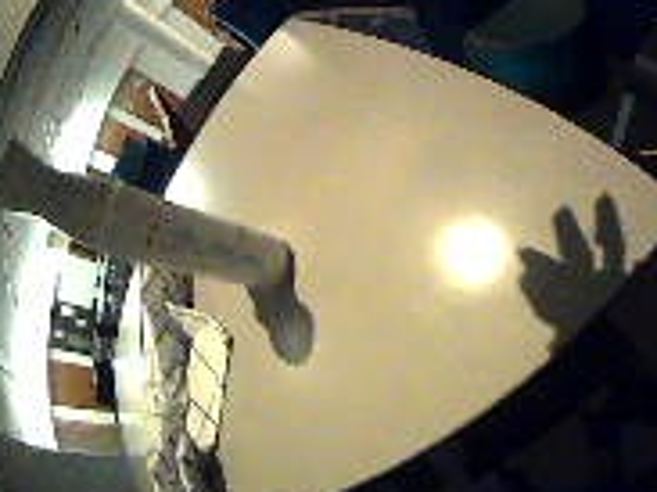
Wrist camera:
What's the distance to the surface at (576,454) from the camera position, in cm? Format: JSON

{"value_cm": 44.8}

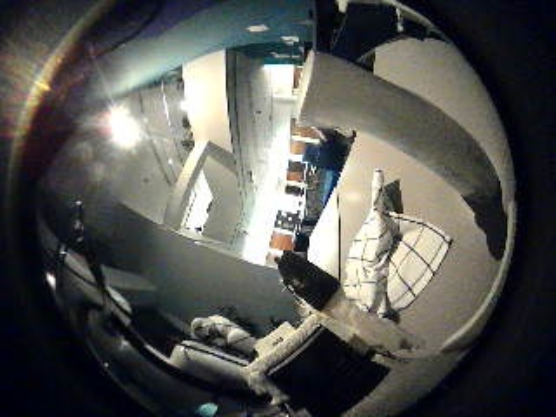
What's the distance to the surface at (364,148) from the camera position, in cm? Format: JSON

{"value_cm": 48.3}

